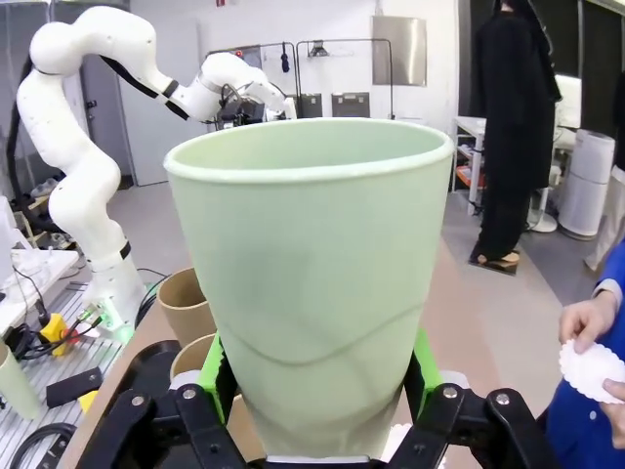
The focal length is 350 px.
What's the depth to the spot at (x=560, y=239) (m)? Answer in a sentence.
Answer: It's 2.34 metres away.
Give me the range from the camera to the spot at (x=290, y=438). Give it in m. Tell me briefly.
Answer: 0.11 metres from the camera.
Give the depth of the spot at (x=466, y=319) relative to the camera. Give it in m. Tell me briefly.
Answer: Somewhere near 0.54 metres.
